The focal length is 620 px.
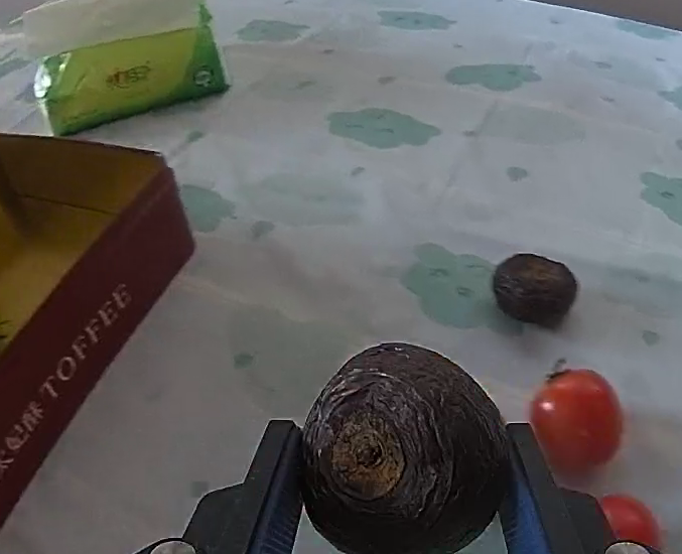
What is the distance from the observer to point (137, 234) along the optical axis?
0.259 meters

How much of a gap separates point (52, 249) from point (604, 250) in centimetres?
28.9

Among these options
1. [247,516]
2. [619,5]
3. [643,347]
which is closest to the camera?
[247,516]

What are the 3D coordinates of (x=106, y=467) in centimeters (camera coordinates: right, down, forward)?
(-9.2, 7.3, 22.0)

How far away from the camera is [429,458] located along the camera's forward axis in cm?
9.9

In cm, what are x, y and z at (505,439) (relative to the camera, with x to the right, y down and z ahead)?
(2.9, 2.9, 10.4)

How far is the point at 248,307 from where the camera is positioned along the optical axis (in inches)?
10.81

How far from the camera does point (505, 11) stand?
503 millimetres

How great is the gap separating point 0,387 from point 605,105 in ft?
1.249

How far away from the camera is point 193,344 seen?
0.262 meters

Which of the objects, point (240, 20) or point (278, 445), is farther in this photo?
point (240, 20)

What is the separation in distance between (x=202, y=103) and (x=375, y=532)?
1.245 feet

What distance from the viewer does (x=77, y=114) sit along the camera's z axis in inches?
15.89

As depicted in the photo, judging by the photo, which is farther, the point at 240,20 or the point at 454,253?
the point at 240,20

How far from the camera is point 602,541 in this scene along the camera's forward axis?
0.249 ft

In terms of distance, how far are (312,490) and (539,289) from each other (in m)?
0.160

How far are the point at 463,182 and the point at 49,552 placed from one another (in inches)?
10.44

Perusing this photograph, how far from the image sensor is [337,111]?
394mm

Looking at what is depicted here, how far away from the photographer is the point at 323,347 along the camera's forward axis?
0.254 m

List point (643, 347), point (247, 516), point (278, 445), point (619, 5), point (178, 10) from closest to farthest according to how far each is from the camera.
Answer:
1. point (247, 516)
2. point (278, 445)
3. point (643, 347)
4. point (178, 10)
5. point (619, 5)

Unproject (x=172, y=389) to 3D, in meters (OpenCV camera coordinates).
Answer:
(-0.069, 0.046, 0.246)

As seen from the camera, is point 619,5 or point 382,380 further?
point 619,5

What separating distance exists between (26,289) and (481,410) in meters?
0.272
